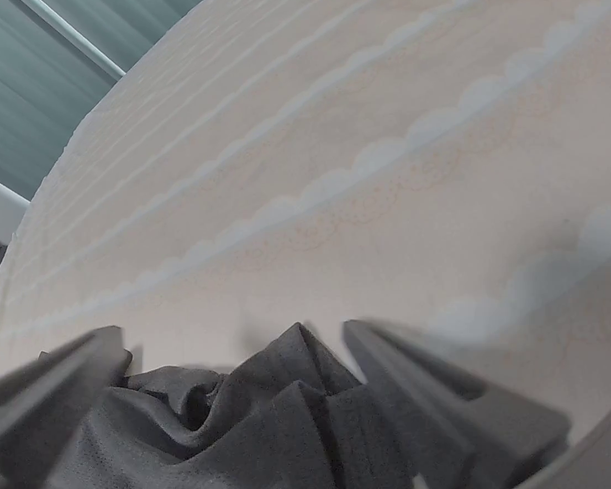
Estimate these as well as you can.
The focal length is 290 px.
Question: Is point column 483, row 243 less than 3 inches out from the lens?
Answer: No

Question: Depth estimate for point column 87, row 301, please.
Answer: 8.2 inches

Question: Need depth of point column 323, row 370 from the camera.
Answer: 4.1 inches

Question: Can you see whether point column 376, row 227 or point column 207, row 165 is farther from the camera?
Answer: Point column 207, row 165

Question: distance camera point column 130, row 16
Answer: 36.1 inches

